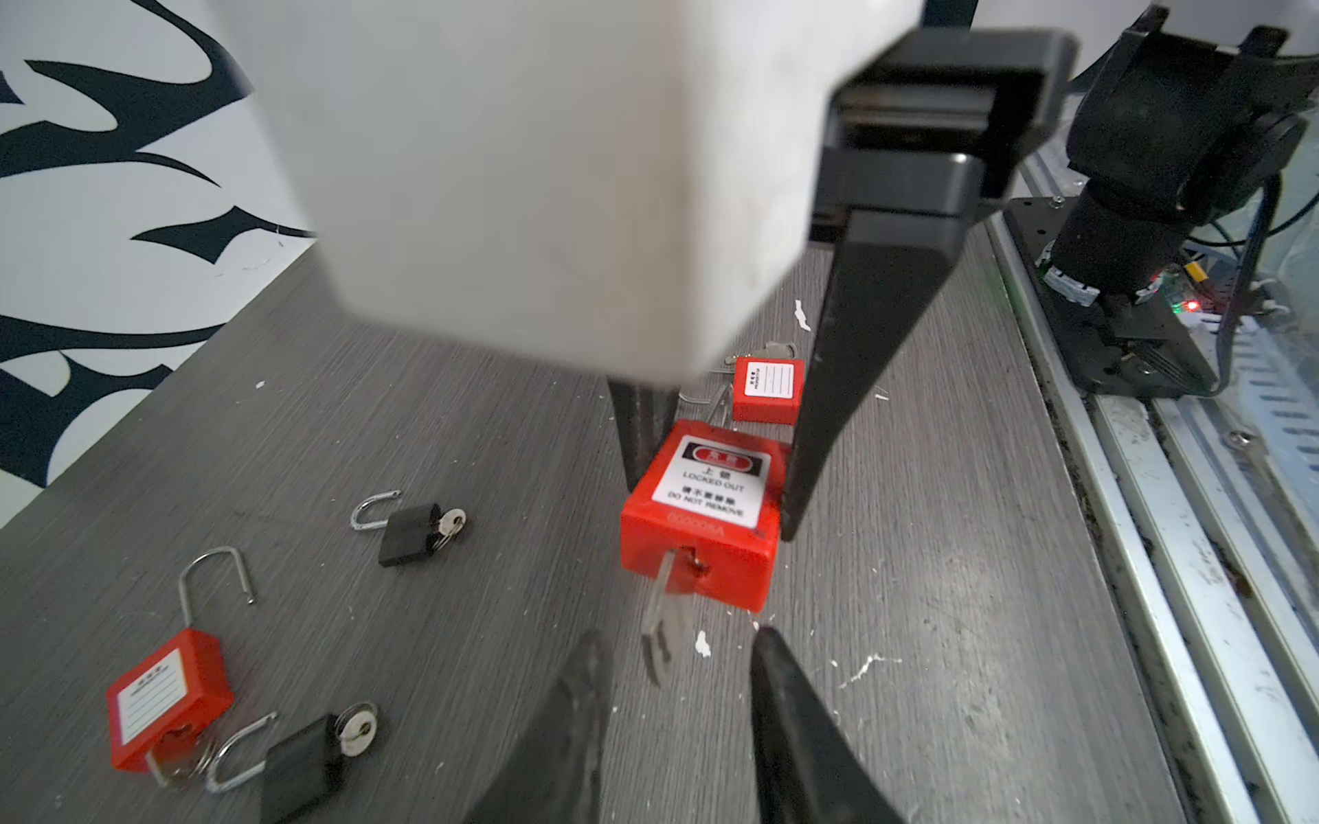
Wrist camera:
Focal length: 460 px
Query: Taking the lock located at (167, 699) as the fixed target, in which direction, right or left, must the red padlock located at (703, 505) travel within the frame?
Result: Left.
Query: With the gripper fingers opening to 0.7 inches, is the red padlock located at (703, 505) too wide to fit between them?
Result: Yes.
Query: depth check: moving the lock located at (167, 699) to the red padlock located at (703, 505), does it go closer to the camera or farther from it?
Result: Closer.
Query: From the lock located at (167, 699), which vertical direction in the image leads to the red padlock located at (703, 505)? Say up or down.
Result: Up.
